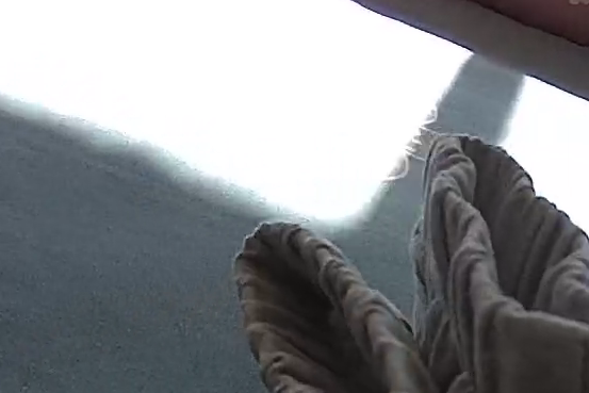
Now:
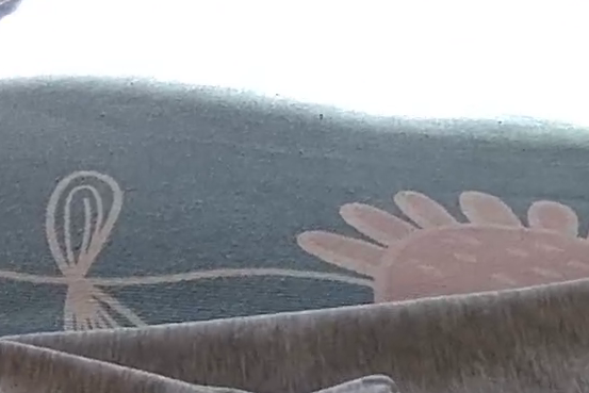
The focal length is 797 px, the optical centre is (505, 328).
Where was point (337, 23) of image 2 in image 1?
out of view
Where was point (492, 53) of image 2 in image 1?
out of view
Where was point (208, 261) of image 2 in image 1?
out of view
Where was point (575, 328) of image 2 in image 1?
out of view
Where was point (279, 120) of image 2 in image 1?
out of view
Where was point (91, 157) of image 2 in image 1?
out of view
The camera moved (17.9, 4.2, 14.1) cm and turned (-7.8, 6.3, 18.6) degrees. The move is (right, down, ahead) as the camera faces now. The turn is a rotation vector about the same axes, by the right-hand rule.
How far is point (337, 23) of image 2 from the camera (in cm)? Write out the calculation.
Match in image 1: out of view, so can't triangulate
Depth ≈ 42.2 cm
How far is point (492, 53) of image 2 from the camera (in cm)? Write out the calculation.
Match in image 1: out of view, so can't triangulate
Depth ≈ 42.6 cm
